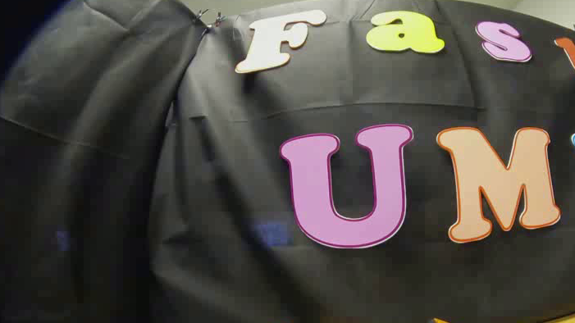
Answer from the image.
[request] Give an estimate of the distance between the black cloth wall at column 228, row 238 and the surface at column 336, row 97.
[reply] I get 48.6 centimetres.
[request] How long would a straight line from the surface at column 357, row 91 to the surface at column 394, row 117 be?
[reply] About 12.7 centimetres, straight-line.
[request] Let me know the depth of the black cloth wall at column 228, row 238.
[reply] About 63.3 centimetres from the camera.
[request] depth of the surface at column 394, row 117
[reply] Maybe 59.2 centimetres.
[request] How far is the surface at column 335, row 100 from where the picture was taken?
[reply] It's roughly 65.0 centimetres from the lens.
[request] which of the surface at column 357, row 91 and the surface at column 351, row 234 does the camera see from farther away
[reply] The surface at column 357, row 91, by depth.
[request] From the viewpoint of this shot, is the surface at column 562, row 214 under 20 centimetres away?
[reply] No.
